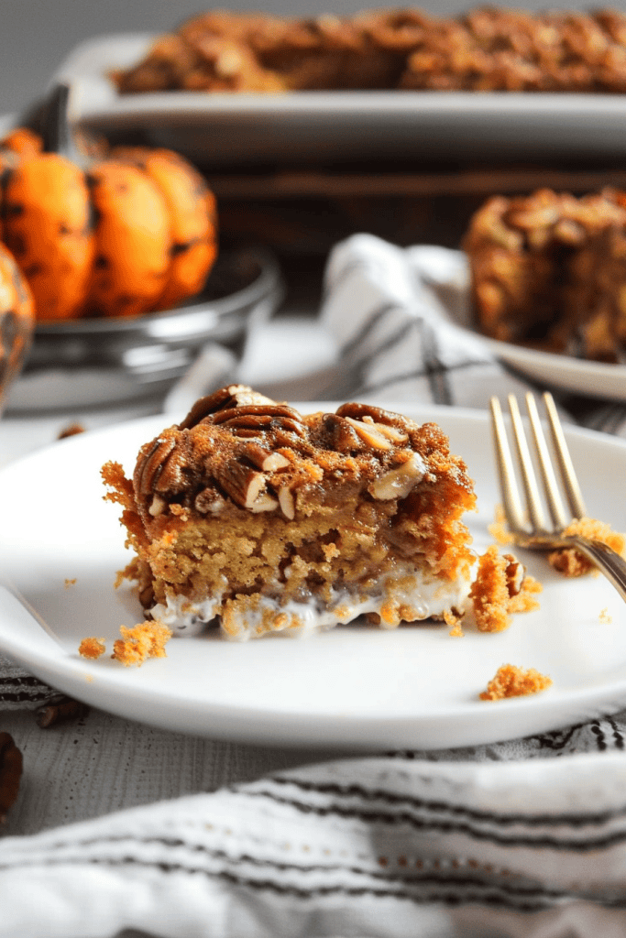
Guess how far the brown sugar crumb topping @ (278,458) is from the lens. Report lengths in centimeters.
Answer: 29.9
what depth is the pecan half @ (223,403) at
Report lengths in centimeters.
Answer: 32.1
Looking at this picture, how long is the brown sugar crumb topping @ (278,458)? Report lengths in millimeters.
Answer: 69
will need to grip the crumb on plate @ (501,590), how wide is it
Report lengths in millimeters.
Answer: 14
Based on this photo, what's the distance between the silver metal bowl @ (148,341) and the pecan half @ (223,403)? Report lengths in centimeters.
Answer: 13.5
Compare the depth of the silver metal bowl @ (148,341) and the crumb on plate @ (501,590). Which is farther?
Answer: silver metal bowl
